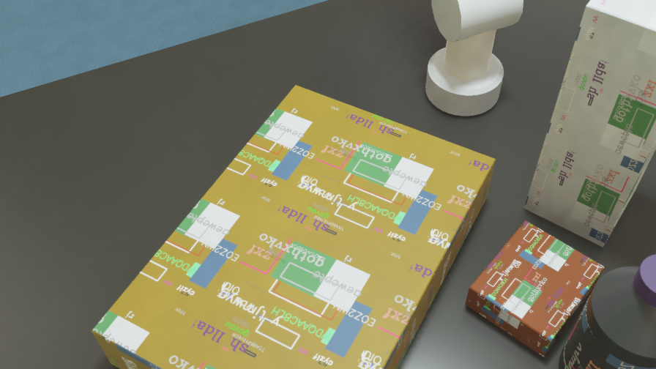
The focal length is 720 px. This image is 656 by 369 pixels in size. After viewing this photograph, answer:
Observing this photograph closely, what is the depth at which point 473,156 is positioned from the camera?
23.13 inches

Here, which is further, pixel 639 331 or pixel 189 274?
pixel 189 274

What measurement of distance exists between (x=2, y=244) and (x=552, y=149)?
45.8cm

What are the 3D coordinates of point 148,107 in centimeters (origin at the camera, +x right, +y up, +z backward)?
(-17.7, 7.6, -70.9)

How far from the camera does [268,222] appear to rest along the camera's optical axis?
55.1 cm

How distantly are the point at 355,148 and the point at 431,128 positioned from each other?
11.6 centimetres

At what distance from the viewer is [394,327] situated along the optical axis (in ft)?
1.616

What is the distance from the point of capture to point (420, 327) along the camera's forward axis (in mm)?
551

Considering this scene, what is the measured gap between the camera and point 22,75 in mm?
2106

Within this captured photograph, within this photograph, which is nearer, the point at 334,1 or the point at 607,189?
the point at 607,189

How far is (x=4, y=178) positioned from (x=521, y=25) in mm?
541

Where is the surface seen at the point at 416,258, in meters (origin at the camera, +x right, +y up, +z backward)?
(0.065, -0.054, -0.527)

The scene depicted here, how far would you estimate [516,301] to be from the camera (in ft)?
1.748

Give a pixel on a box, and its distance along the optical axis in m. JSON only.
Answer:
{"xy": [534, 287], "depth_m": 0.540}

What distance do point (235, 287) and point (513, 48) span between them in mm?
410

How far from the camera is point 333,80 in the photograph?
2.381ft

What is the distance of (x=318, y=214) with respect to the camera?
1.820ft

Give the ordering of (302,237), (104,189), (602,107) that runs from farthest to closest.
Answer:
(104,189)
(302,237)
(602,107)
